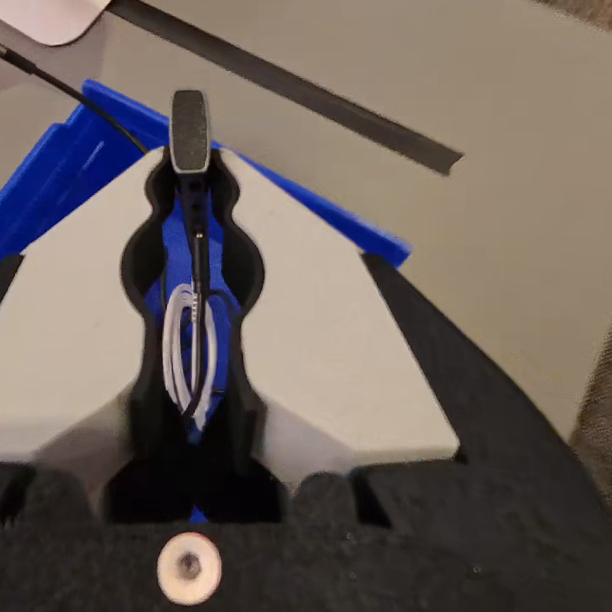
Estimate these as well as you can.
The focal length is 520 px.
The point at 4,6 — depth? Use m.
0.376

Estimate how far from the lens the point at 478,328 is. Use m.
0.395

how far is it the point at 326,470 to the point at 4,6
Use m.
0.491

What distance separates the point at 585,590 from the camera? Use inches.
2.5

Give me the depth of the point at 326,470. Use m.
0.071

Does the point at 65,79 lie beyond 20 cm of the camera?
Yes

